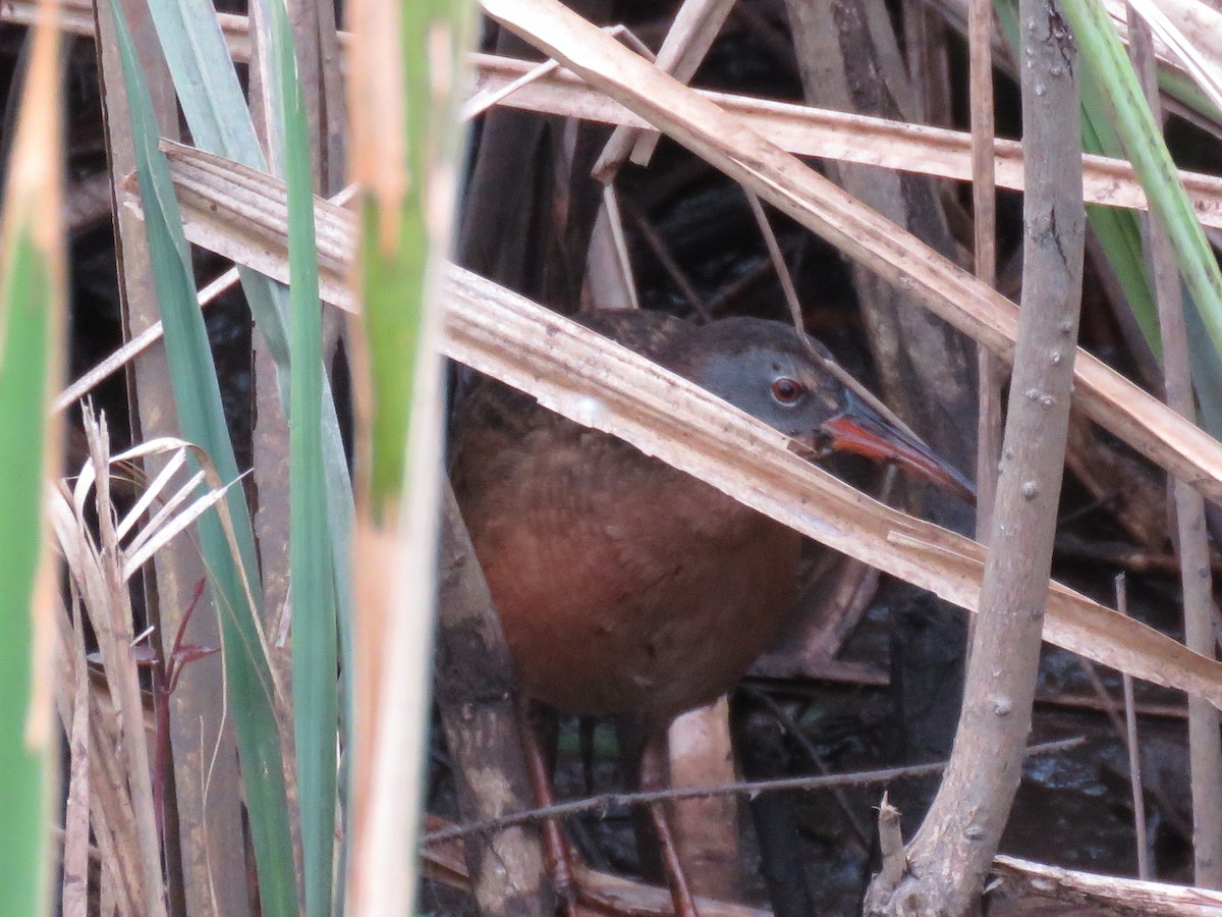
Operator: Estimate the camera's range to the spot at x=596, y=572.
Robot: 58.2 cm
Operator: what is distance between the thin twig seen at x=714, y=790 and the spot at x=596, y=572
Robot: 8.1 cm
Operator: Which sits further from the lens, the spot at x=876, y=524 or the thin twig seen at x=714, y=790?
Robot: the thin twig seen at x=714, y=790
